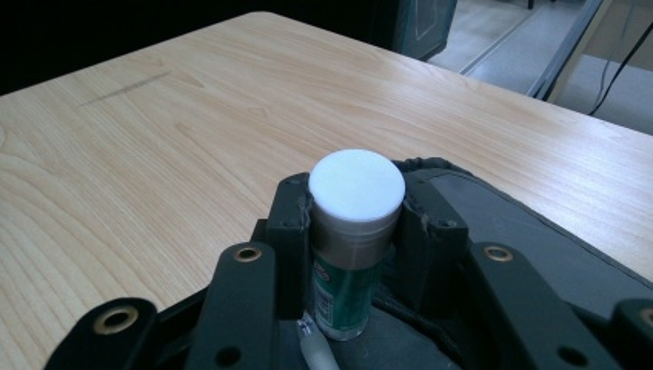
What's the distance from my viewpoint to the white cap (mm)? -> about 90 mm
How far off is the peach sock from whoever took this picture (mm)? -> This image doesn't seem to have a peach sock in it.
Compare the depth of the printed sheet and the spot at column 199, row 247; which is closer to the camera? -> I can't find the printed sheet in this picture.
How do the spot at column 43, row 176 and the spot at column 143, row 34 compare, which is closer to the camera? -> the spot at column 43, row 176
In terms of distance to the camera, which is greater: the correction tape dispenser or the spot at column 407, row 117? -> There isn't a correction tape dispenser in this view.
